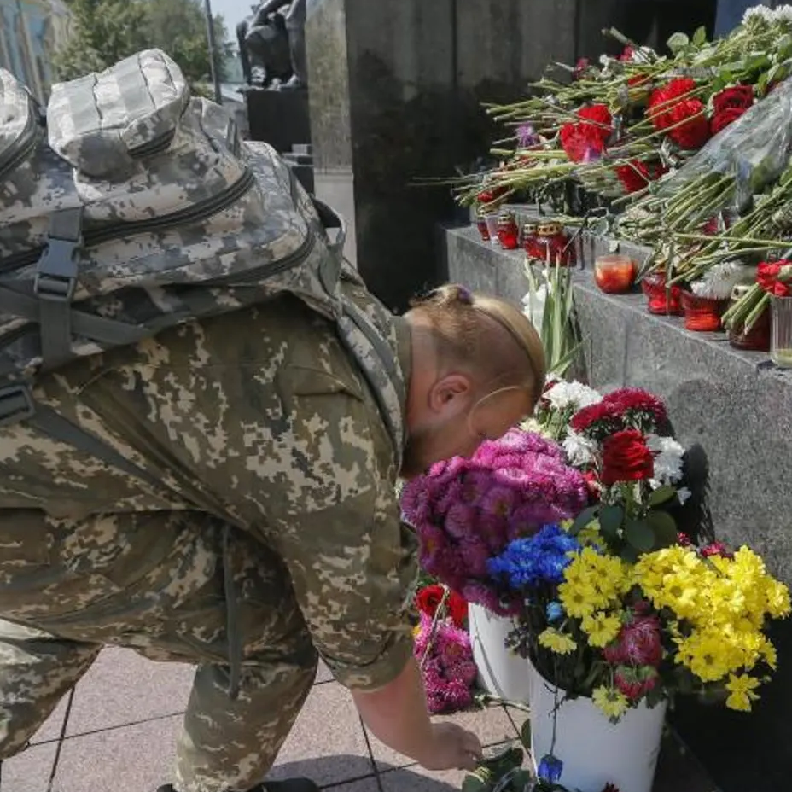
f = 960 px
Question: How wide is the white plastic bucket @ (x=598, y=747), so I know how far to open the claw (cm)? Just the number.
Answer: 18.0

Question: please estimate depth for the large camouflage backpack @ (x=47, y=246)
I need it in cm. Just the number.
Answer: 74.9

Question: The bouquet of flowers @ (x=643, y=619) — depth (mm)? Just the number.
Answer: 1109

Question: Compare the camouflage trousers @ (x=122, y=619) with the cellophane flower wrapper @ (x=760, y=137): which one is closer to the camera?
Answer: camouflage trousers

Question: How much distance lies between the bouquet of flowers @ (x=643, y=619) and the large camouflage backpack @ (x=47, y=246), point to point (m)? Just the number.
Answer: 0.734

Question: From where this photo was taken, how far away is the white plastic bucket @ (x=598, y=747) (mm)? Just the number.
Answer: 1170

